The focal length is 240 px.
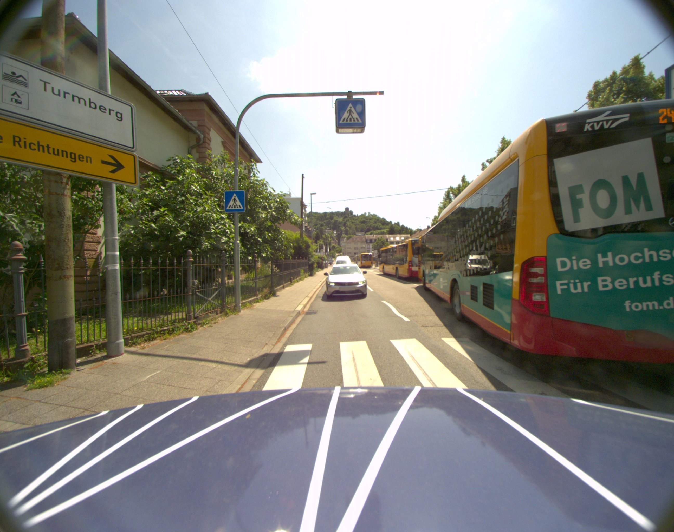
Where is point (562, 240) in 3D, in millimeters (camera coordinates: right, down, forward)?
(2438, -305, 2580)

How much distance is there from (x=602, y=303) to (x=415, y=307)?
5618 millimetres

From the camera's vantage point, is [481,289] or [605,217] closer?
[605,217]

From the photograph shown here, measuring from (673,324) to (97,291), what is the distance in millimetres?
6904

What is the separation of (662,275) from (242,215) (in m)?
7.25

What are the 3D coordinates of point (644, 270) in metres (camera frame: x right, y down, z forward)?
(3.00, 0.02, 2.32)

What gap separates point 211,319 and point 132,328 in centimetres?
147

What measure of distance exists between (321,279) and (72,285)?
16258mm

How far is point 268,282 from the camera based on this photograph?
9.87 m

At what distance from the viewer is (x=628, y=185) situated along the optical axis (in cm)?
235

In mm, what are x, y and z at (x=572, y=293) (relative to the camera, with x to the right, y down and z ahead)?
(2460, 265, 2485)

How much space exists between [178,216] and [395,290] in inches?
387

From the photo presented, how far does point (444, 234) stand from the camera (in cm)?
714

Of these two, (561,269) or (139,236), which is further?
(139,236)

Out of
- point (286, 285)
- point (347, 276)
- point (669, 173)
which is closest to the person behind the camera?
point (669, 173)

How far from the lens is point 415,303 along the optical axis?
28.9 feet

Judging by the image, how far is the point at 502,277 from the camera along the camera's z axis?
3233 millimetres

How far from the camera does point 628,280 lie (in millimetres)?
2362

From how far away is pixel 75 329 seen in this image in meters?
5.43

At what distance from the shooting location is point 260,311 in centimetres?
752

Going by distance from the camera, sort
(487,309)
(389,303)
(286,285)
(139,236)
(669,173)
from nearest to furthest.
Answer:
(669,173) < (487,309) < (139,236) < (389,303) < (286,285)

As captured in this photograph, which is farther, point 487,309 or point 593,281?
point 487,309

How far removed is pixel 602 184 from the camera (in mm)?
2386
